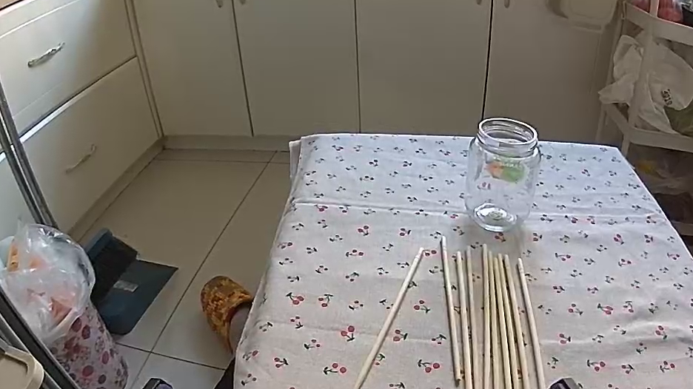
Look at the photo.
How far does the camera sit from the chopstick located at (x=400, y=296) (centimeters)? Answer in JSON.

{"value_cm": 44.6}

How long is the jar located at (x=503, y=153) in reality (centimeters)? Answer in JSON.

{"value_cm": 13.2}

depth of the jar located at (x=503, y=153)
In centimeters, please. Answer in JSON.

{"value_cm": 46.0}

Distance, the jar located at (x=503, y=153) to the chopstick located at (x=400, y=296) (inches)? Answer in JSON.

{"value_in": 7.4}

